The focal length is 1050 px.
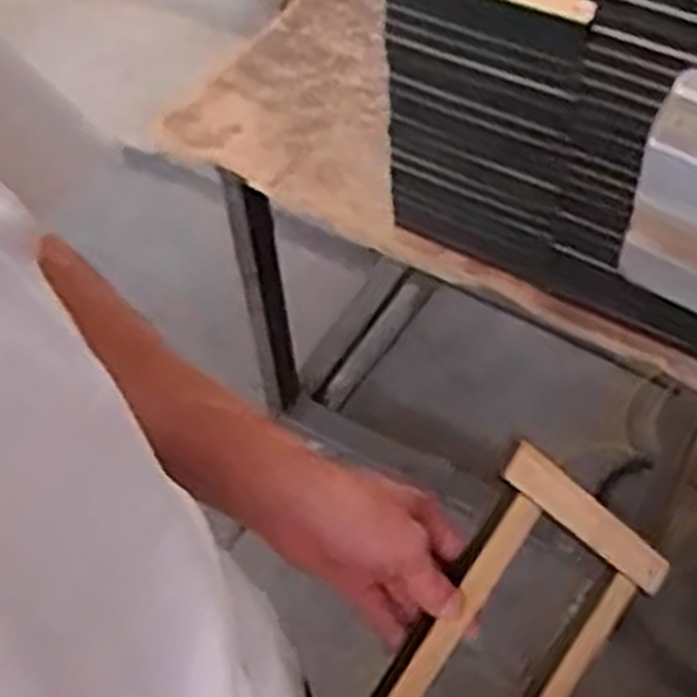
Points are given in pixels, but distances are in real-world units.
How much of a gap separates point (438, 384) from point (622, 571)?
1264 millimetres

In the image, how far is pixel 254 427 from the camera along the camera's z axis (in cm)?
59.7

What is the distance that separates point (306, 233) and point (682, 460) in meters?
0.915

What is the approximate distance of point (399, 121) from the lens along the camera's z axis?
1.051 m

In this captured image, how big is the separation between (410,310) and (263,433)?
5.044 feet

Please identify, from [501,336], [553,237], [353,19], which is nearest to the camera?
[553,237]

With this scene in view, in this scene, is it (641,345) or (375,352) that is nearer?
(641,345)

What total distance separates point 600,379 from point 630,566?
1.255m

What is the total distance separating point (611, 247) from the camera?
0.987 metres

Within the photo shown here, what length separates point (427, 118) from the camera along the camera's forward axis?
3.351ft

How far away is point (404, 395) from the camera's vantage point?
1.986m

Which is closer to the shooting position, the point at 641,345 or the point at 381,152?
the point at 641,345

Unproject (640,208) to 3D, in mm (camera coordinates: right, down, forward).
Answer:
(113, -54, 407)

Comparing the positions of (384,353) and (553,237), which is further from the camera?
(384,353)

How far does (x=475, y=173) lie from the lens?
1034 millimetres

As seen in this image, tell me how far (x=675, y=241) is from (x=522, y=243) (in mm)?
662

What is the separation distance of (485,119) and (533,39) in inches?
4.45

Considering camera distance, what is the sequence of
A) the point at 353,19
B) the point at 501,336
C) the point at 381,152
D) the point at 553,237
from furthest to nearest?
the point at 501,336 → the point at 353,19 → the point at 381,152 → the point at 553,237

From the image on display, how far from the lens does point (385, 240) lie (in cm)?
115.4

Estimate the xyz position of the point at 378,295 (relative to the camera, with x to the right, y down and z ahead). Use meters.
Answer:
(0.063, -0.110, 2.178)

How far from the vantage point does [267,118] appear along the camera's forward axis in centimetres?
130.9

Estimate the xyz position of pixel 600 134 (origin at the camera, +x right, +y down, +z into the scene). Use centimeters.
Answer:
(21.7, -18.3, 90.7)

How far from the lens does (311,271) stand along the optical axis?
223.5 cm
